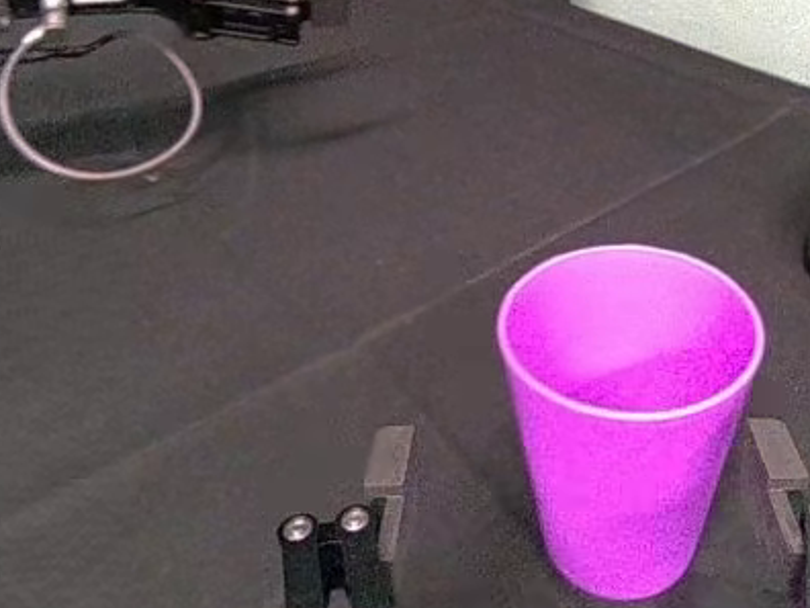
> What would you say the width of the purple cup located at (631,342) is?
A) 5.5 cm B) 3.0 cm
A)
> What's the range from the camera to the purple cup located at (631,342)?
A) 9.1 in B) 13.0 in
A)
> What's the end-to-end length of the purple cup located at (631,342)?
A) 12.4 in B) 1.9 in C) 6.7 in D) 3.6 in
D)
